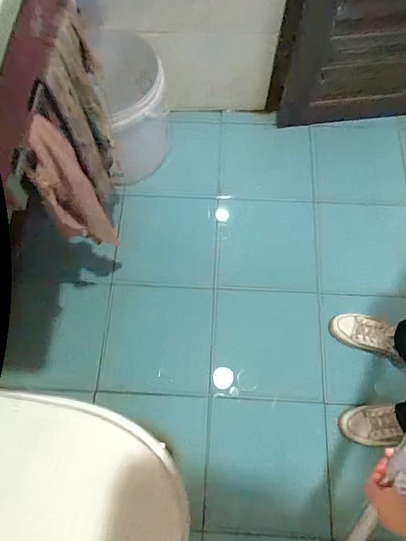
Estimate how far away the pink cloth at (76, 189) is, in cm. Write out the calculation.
Opposite edges: (34, 115), (100, 243)
True span ≈ 27.1 cm
Span in pixels = √((100 − 34)² + (243 − 115)²) = 144 px
Focal length ≈ 390 px
Depth = focal length × true span / span in pixels = 390 × 27.1 / 144 = 73.4 cm
